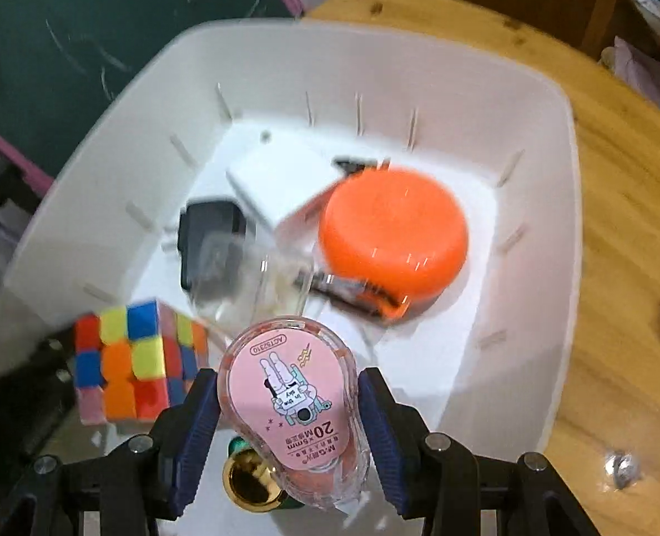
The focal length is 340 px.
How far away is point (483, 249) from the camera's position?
0.656ft

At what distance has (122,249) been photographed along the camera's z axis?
0.659 ft

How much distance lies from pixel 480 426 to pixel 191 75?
279 millimetres

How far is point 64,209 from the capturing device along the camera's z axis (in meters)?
0.15

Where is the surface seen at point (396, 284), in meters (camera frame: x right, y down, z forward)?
(0.029, 0.007, 0.150)

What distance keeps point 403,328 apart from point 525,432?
9.8 centimetres

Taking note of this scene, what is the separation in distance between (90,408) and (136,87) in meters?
0.19

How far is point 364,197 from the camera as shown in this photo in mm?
169

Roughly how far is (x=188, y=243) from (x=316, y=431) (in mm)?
135

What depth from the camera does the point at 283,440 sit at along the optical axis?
103mm

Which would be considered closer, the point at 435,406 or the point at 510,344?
the point at 510,344

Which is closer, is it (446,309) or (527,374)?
(527,374)

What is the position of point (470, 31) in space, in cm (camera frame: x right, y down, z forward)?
(17.0, -27.2, 30.2)

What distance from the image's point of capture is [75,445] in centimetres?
16.0

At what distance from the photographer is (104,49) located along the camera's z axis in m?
0.30

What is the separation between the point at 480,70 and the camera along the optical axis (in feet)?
0.51

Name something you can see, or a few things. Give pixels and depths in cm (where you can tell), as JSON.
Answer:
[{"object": "pink correction tape", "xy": [294, 398], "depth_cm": 10.7}, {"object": "bare wooden table", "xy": [629, 228]}, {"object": "white bin", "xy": [557, 241], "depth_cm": 11.9}]
